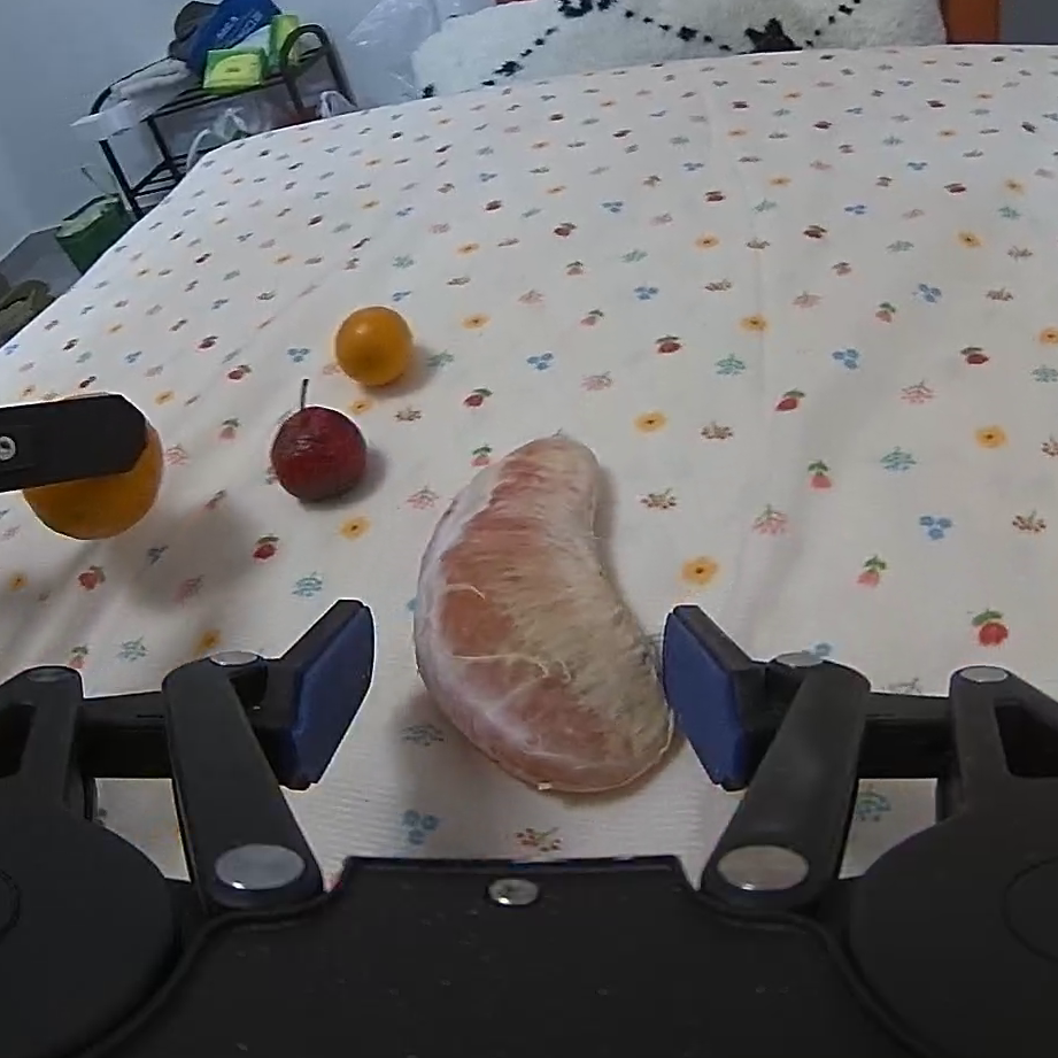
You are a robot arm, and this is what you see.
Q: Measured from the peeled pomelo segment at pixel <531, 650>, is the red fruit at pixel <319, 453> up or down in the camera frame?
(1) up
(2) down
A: 1
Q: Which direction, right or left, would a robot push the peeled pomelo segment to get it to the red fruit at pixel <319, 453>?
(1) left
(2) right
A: 1
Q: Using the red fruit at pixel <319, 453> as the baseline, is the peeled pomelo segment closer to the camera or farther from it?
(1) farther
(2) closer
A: 2
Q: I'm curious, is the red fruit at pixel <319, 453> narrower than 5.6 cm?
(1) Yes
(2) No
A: 1
